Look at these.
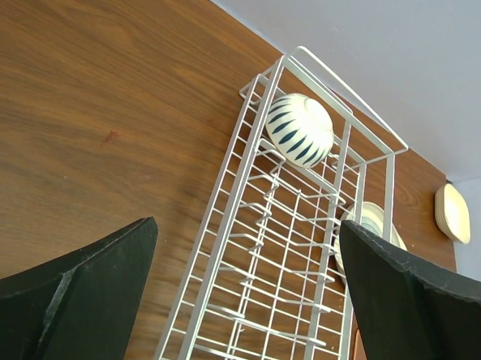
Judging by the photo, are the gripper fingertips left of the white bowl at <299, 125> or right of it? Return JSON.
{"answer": "left"}
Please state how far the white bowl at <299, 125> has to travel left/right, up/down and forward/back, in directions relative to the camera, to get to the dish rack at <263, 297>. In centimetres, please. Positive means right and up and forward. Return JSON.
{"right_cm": -4.7, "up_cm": -23.0, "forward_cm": 2.2}
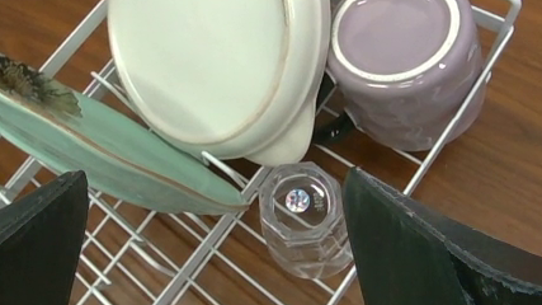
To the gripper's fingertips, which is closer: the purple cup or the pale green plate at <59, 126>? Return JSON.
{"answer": "pale green plate"}
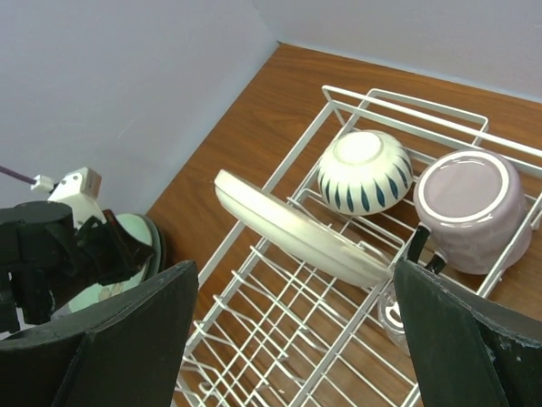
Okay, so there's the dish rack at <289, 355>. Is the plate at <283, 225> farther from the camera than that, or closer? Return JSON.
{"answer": "closer"}
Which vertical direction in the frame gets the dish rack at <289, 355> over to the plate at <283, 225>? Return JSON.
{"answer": "up"}
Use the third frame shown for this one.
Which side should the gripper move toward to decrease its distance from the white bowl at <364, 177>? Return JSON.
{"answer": "right"}
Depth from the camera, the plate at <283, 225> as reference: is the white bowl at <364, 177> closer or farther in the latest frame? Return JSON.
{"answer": "farther"}
